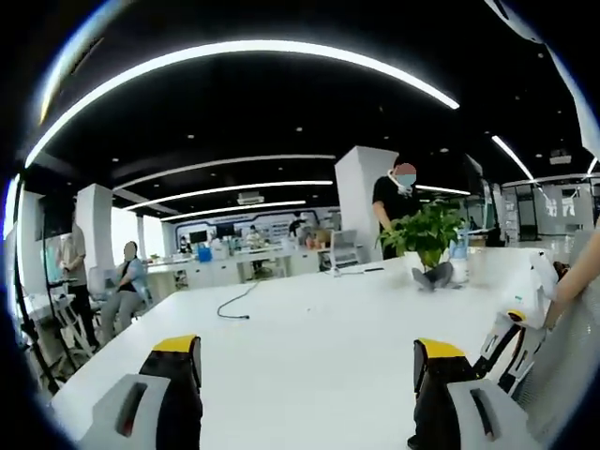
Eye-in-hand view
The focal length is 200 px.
* **the potted plant @ [426, 238] observed depth (meters):** 0.68
* **depth to the point at [374, 292] (meters):** 0.72
* **direct distance the point at [354, 191]–the potted plant @ [426, 238] (meters):** 2.81
* **the point at [336, 207] depth from viewpoint (meters):** 4.88
* **estimated depth of the point at [183, 182] (meters):** 3.61
* **which nearer the white table @ [309, 329] or the point at [371, 337]:** point at [371, 337]
* **depth of the point at [354, 191] (meters):** 3.33
* **the point at [199, 231] distance from viewpoint (meters):** 4.64
